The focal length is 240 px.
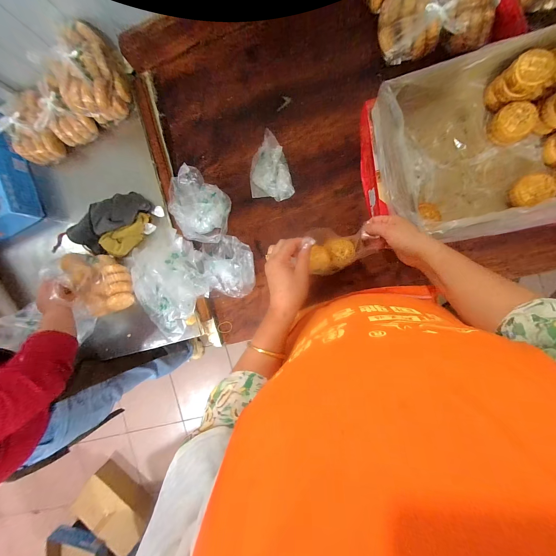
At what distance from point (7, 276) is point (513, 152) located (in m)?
1.393

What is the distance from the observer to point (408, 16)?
54.4cm

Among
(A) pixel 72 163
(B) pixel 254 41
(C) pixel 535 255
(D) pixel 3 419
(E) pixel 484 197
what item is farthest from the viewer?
(A) pixel 72 163

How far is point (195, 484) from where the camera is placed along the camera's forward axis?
0.684ft

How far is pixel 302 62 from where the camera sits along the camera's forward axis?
618 mm

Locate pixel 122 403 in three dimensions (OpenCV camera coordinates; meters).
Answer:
(-1.025, 0.824, 1.584)

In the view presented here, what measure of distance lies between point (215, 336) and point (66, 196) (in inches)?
25.64

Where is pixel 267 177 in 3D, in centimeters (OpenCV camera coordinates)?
(-2.8, -26.8, 64.2)

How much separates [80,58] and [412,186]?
0.779 m

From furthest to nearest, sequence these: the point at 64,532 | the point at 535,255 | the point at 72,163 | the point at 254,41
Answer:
the point at 64,532 → the point at 72,163 → the point at 254,41 → the point at 535,255

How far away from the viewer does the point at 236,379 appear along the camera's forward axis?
1.122ft

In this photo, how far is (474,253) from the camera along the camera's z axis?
1.984ft

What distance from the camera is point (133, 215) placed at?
65.7 centimetres

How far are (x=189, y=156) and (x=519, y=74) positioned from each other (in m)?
0.737

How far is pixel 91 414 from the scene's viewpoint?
2.307ft

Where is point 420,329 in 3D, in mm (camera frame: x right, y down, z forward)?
(133, 48, 224)

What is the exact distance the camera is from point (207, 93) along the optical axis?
26.69 inches

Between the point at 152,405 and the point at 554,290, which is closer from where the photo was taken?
the point at 554,290

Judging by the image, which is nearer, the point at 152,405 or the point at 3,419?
the point at 3,419

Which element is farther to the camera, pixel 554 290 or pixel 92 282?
pixel 554 290

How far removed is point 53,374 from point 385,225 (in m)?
0.684

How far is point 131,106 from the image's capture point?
67.6 centimetres

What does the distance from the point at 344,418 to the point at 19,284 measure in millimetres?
1087
